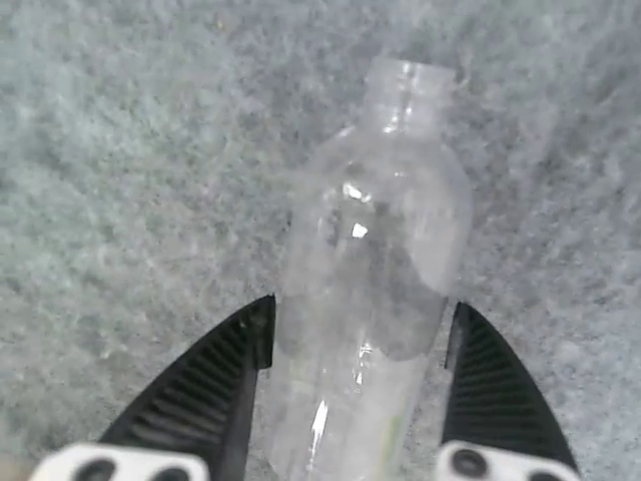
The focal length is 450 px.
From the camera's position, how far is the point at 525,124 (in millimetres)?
124

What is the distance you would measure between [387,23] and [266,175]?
5.1 centimetres

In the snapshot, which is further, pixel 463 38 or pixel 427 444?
pixel 427 444

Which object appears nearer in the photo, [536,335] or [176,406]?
[176,406]

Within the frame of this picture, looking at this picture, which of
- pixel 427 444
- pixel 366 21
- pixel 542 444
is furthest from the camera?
pixel 427 444

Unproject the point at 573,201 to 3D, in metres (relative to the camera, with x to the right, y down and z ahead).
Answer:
(0.071, -0.012, 0.133)

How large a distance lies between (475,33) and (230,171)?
74 mm

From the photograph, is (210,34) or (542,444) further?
(210,34)

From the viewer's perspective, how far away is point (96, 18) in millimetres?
115

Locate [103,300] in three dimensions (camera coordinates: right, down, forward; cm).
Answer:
(-7.2, 1.9, 14.5)

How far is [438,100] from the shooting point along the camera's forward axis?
120 millimetres

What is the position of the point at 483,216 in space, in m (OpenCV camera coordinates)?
(0.046, -0.007, 0.135)

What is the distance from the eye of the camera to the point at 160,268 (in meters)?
0.141

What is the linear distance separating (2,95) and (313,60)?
0.085 m

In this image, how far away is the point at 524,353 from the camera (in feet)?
0.504

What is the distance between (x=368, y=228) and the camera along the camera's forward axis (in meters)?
0.120

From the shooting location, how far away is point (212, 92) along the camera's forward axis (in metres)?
0.121

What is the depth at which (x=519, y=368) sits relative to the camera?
101mm

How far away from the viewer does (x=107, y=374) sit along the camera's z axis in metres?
0.156

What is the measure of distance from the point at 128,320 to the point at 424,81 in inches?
4.59

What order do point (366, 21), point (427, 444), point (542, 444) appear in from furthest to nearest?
1. point (427, 444)
2. point (366, 21)
3. point (542, 444)
